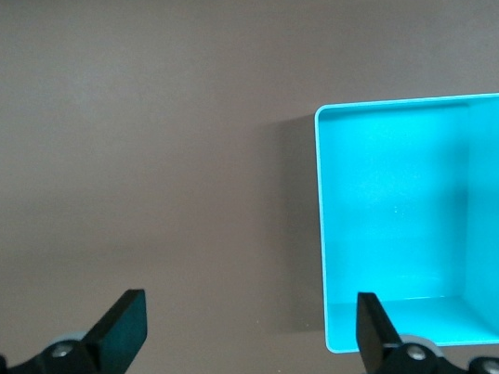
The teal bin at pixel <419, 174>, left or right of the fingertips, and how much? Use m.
0.220m to the right
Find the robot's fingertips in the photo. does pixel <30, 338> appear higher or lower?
lower
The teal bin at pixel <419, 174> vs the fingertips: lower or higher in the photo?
higher
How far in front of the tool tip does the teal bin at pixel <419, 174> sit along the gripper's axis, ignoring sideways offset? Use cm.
36.1cm
